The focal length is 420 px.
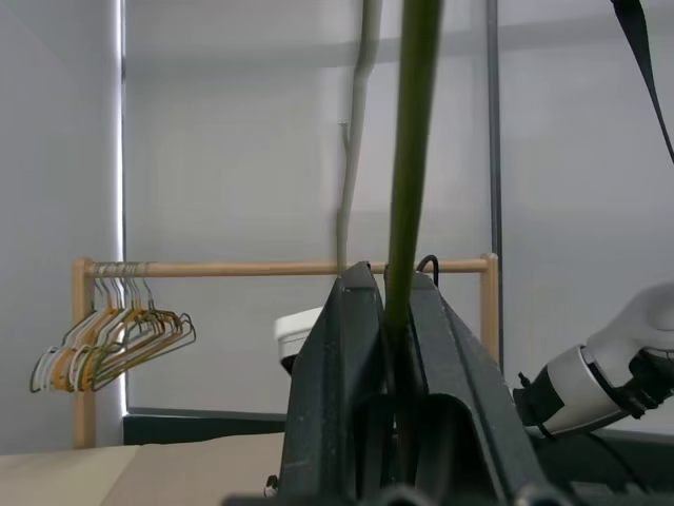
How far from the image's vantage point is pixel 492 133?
4.372ft

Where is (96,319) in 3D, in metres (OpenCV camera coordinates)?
(-0.437, 0.120, 0.745)

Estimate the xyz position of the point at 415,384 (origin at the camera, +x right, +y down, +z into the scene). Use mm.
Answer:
(12, 20, 62)

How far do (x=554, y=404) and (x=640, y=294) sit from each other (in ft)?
0.37

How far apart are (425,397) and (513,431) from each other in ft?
0.04

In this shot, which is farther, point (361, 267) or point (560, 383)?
point (560, 383)

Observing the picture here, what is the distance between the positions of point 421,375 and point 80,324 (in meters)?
0.83

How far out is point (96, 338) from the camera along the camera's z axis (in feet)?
2.34

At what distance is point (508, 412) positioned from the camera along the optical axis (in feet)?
0.20

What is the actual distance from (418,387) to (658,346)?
1.116 ft

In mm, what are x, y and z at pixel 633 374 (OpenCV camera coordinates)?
(229, 95, 320)

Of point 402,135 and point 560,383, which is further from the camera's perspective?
point 560,383

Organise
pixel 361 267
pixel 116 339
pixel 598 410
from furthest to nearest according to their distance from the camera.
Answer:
pixel 116 339 → pixel 598 410 → pixel 361 267

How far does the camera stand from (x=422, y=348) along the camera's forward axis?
6.5 centimetres

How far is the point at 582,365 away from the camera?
0.34m

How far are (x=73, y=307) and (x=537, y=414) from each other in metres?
0.78

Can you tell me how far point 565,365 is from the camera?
0.35 meters

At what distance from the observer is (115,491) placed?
59.9 centimetres

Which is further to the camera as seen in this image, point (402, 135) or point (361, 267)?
point (361, 267)

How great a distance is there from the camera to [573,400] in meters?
0.34

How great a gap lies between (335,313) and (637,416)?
1.200 ft

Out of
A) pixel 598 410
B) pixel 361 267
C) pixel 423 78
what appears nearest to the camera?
pixel 423 78

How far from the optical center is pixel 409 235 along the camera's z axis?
0.07 m
